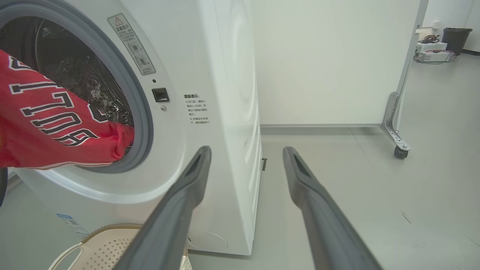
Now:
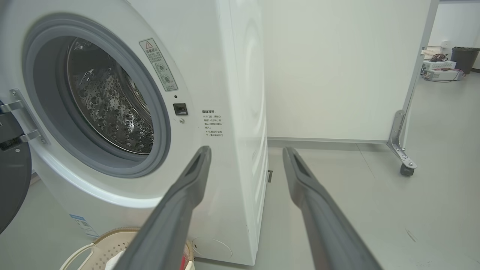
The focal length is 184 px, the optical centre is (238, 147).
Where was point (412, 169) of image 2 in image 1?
[406, 151]
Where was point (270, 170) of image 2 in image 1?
[264, 158]
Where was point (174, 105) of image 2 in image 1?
[154, 90]
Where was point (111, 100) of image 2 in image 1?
[91, 91]
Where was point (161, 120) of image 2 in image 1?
[141, 108]
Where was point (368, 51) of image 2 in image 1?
[362, 30]
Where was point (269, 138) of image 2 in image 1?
[262, 125]
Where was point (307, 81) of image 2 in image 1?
[299, 64]
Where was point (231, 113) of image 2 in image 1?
[217, 97]
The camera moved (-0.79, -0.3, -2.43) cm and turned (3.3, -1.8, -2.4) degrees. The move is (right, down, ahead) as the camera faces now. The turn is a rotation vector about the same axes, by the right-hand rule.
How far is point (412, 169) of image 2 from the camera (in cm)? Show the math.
Match in image 1: (406, 151)
Lens distortion: too large to triangulate
Depth by eye ≈ 71.4 cm
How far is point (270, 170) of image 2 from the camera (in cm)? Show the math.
Match in image 1: (264, 158)
Lens distortion: small
Without the rotation = (264, 158) rotated by (-3.3, 1.8, 2.4) degrees = (269, 170)
Disparity in x = 269 - 270 = -1 px, too small to triangulate
Depth by eye ≈ 88.4 cm
